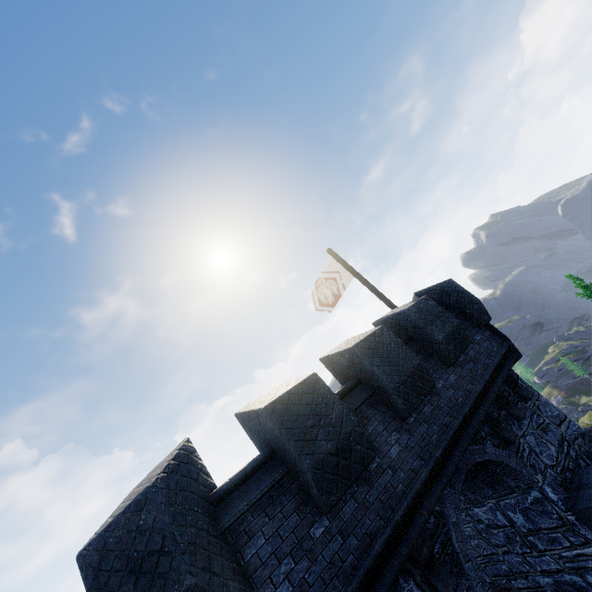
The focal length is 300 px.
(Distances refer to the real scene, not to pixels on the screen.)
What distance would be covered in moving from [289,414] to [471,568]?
4090 mm

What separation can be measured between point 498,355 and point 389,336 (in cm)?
413

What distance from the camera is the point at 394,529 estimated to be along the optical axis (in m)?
4.74

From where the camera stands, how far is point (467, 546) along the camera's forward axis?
531 centimetres

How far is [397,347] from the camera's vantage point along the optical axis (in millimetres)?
7012

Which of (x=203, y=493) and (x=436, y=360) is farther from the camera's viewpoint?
(x=436, y=360)

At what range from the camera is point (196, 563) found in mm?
3459

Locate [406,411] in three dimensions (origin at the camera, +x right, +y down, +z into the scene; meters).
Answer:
(2.27, 2.37, 6.08)

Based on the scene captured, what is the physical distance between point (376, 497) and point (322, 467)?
1268mm

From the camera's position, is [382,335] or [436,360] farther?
[436,360]

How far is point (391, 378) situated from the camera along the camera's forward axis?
628 cm

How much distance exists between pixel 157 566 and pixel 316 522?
7.31 ft

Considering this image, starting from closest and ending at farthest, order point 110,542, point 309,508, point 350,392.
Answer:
point 110,542
point 309,508
point 350,392

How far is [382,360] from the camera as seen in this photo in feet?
21.6

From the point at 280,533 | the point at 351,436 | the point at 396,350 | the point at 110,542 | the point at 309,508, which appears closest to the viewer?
the point at 110,542

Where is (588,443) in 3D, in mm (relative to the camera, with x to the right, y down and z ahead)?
(6220, 3135, 6289)

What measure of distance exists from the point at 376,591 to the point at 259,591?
5.65 ft

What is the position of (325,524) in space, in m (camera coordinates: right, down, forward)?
(0.45, 3.50, 4.54)

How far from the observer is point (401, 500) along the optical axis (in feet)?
16.8

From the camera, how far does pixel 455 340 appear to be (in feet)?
26.4

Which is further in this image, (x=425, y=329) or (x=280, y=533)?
(x=425, y=329)

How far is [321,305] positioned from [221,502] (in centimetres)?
978

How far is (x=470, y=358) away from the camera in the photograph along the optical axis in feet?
27.5
